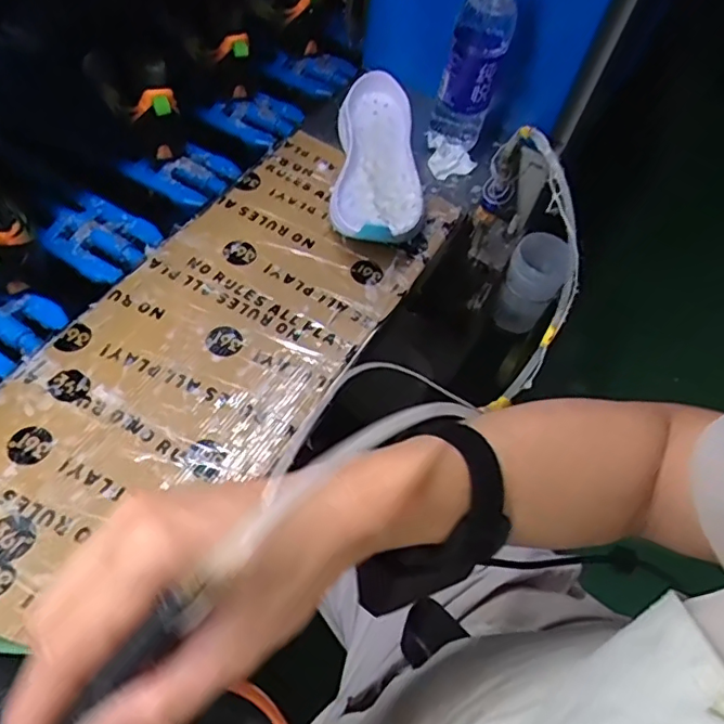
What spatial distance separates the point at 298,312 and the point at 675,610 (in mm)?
428

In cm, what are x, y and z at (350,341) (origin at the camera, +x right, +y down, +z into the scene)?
(-1.1, -2.0, 59.5)

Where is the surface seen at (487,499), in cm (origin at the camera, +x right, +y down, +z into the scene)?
(6.2, 6.7, 29.8)

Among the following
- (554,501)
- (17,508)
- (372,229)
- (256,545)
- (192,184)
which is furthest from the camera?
(192,184)

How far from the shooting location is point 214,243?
0.643 meters

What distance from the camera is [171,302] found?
592mm

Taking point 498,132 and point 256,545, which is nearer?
point 256,545

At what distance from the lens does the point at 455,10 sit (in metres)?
0.683

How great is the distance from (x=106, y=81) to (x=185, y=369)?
1.381 feet

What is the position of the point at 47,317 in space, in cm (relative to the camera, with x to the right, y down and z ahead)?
(-32.2, -4.6, 61.8)

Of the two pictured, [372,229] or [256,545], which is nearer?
[256,545]

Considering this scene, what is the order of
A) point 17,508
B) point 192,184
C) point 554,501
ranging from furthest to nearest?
point 192,184
point 17,508
point 554,501

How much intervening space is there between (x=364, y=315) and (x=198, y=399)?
18.6 centimetres

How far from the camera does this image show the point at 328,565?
24.9 centimetres

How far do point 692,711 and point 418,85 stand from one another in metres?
0.760

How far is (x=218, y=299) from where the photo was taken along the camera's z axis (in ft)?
1.977

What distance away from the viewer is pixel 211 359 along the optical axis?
56.3 cm

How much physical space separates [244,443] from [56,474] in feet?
0.492

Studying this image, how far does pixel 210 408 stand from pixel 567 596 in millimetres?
369

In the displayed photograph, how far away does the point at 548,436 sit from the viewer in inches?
13.29

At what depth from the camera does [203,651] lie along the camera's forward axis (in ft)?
0.715

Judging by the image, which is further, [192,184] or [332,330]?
[192,184]

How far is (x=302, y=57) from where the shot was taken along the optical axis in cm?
92.6
